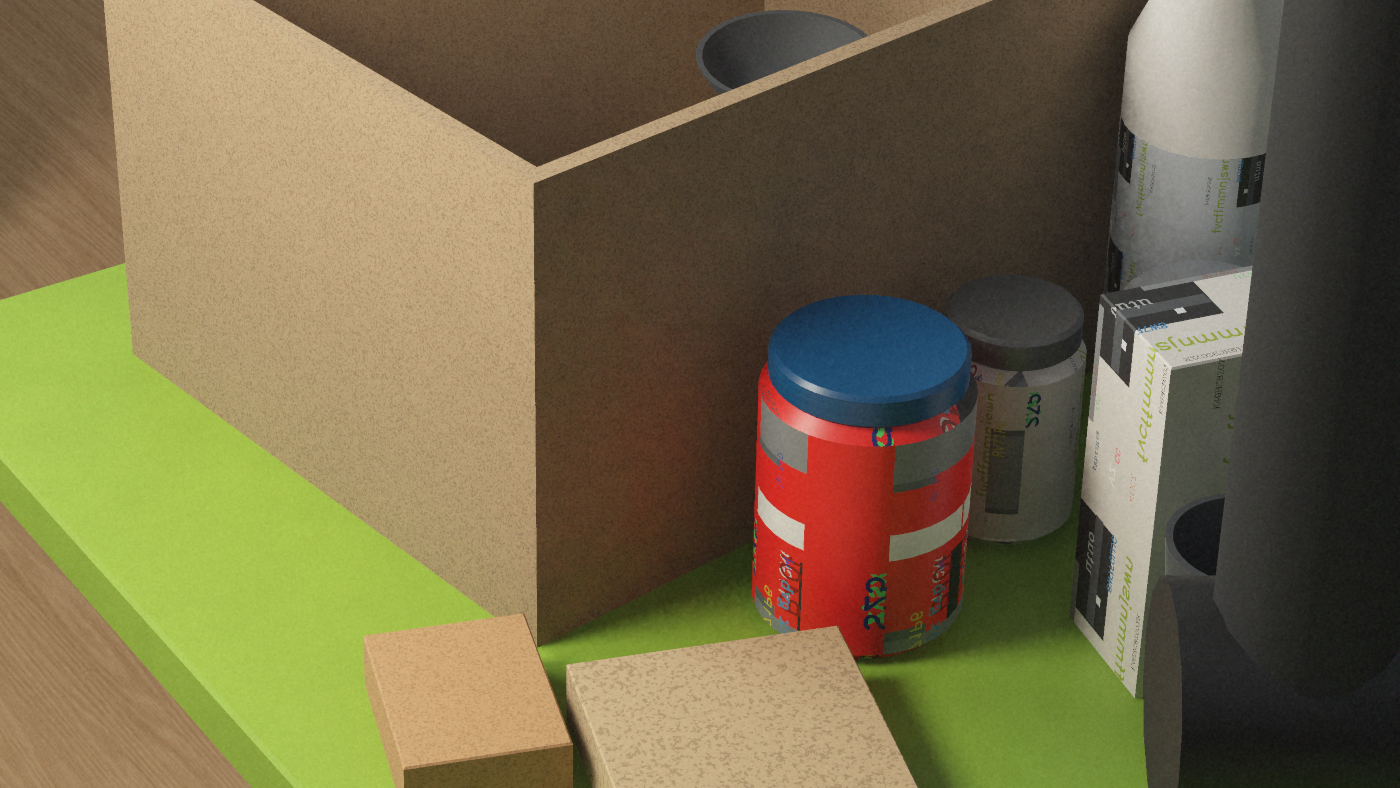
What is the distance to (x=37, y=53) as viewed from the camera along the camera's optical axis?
3.936m

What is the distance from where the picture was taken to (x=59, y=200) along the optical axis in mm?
3648

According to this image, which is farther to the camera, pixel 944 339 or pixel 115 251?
pixel 115 251

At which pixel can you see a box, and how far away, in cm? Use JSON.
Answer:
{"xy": [467, 707], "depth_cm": 134.1}

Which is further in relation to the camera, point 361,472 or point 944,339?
point 361,472

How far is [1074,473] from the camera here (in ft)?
4.881

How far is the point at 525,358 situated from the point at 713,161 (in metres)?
0.110

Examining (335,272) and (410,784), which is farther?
(335,272)

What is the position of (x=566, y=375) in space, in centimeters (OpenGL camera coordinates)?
(-5.3, 0.7, -136.0)

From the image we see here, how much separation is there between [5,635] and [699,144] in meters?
1.778

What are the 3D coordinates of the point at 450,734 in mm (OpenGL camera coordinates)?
(-97, -132, -1327)

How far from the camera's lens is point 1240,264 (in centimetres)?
150.6

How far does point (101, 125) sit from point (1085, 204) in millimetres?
2403

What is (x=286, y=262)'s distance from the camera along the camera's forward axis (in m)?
1.466

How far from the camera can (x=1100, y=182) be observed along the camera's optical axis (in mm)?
1550

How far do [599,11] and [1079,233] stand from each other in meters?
0.294

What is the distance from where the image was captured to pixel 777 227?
1.409 meters

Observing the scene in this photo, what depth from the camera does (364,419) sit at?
57.56 inches
